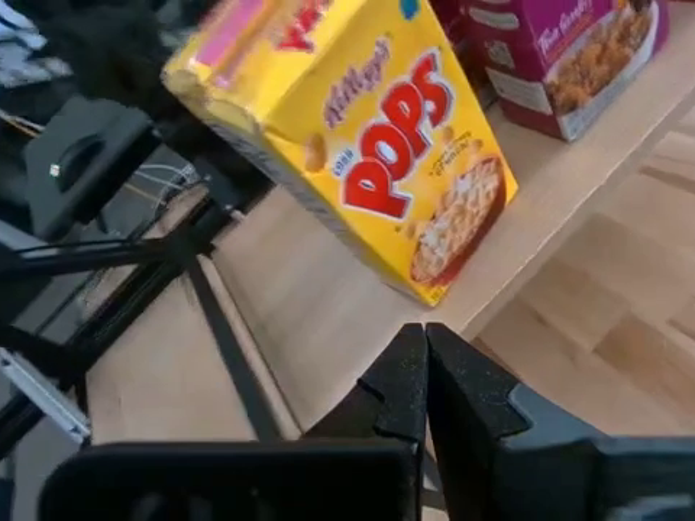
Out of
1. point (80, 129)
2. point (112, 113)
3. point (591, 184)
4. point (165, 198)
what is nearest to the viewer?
point (591, 184)

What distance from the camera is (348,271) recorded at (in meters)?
0.260

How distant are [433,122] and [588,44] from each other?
81 mm

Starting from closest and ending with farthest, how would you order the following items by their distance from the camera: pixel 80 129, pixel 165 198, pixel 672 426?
pixel 672 426, pixel 165 198, pixel 80 129

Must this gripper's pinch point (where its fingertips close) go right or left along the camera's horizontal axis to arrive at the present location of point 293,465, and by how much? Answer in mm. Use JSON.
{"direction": "left", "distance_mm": 23}

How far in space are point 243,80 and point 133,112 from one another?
0.938 meters

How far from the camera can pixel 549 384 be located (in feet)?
1.015

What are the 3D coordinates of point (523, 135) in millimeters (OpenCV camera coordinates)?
(91, -65, 235)

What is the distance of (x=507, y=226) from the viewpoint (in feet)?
0.701

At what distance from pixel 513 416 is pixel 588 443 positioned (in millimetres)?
27

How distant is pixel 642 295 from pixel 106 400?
2.009 ft

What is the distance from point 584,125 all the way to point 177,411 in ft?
1.589

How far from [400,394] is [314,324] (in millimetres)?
187

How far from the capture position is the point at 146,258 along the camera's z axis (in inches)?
25.25

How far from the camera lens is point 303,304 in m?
0.267

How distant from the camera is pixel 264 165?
0.537 feet

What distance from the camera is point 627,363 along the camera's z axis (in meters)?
0.287

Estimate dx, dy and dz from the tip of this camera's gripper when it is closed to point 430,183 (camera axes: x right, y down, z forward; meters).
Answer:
(0.014, -0.049, 0.073)

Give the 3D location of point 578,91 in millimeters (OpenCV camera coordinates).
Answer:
(102, -75, 199)

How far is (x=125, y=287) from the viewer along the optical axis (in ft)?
2.318

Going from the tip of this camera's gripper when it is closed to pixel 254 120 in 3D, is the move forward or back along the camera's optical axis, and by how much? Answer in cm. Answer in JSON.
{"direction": "forward", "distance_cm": 2.6}

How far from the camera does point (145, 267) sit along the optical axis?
699 millimetres

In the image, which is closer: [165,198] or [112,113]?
[165,198]

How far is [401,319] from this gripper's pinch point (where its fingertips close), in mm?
115

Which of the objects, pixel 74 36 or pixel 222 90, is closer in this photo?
pixel 222 90

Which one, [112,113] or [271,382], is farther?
[112,113]

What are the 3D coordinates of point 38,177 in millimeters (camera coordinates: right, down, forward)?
(-711, -192, 1133)
